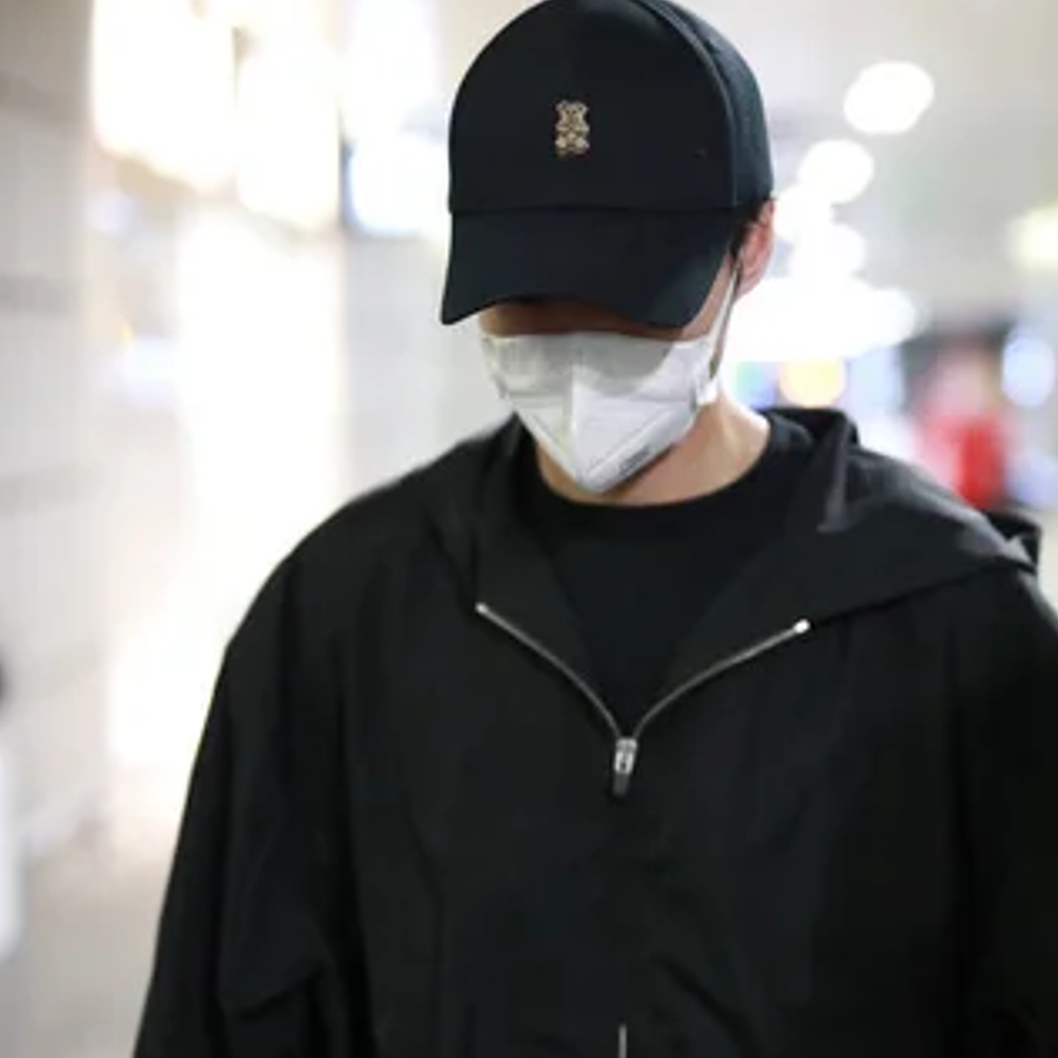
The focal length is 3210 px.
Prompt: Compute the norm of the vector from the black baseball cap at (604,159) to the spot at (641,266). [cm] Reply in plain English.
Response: Between the black baseball cap at (604,159) and the spot at (641,266), the distance is 6.1 cm.

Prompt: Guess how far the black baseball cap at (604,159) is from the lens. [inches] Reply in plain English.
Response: The distance from the camera to the black baseball cap at (604,159) is 68.8 in.

